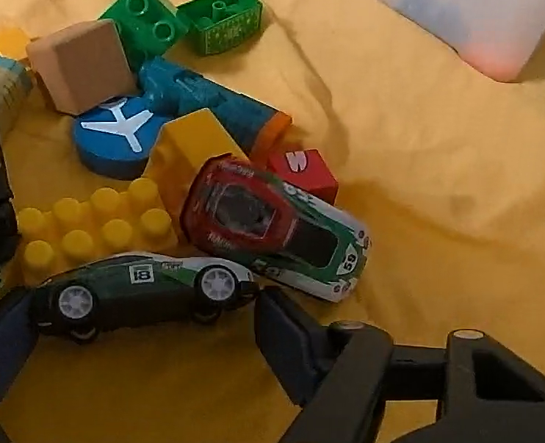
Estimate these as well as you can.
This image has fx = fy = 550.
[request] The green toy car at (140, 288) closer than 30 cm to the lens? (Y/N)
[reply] Y.
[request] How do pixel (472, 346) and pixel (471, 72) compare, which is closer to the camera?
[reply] Pixel (472, 346).
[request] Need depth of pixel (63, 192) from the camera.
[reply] 18.7 cm.
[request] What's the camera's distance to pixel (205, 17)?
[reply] 24.8 cm.
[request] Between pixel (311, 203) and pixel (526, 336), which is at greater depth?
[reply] Pixel (526, 336).
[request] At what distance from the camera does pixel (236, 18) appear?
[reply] 24.2 cm.
